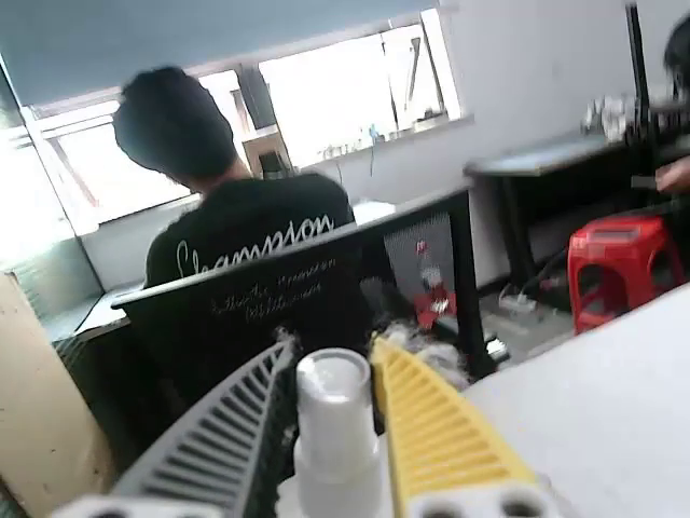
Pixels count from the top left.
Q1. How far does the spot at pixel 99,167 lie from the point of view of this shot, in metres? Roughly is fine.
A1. Depth: 1.98 metres.

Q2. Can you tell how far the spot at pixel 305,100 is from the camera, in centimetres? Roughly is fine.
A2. It's 215 centimetres away.

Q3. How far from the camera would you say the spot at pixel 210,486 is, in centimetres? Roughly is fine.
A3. I'd say 8 centimetres.

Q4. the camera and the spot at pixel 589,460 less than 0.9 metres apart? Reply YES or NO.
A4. YES.

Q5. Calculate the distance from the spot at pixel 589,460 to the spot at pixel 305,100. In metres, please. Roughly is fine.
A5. Estimated: 1.99 metres.

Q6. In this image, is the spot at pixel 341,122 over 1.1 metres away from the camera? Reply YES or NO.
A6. YES.

